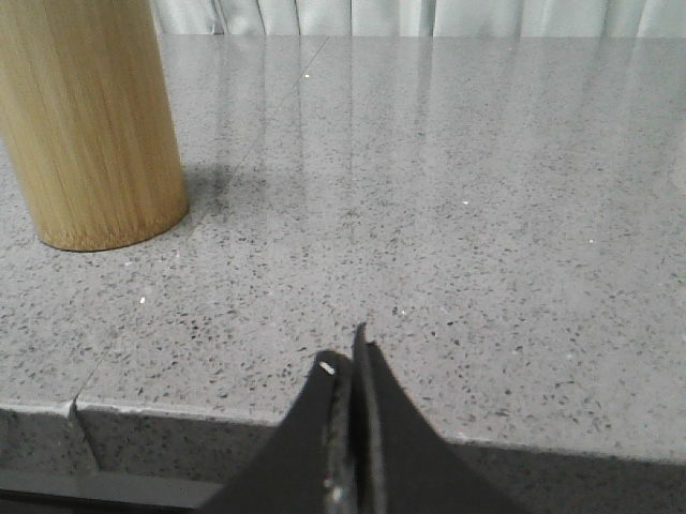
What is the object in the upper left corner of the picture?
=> A light brown, wooden-looking container
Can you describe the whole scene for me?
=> A speckled grey stone-like surface fills most of the view, with a light brown wooden-looking object standing at the upper left. Pale tiles or panels run along the back. The dark tips of a gripper reach in from the bottom of the picture.
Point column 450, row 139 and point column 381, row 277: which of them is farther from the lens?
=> point column 450, row 139
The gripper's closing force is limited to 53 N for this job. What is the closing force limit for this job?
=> 53 N
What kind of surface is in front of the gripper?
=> It is a grey, speckled countertop that looks like granite.
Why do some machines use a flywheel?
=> A flywheel stores spinning energy and helps keep the machine's speed steady.
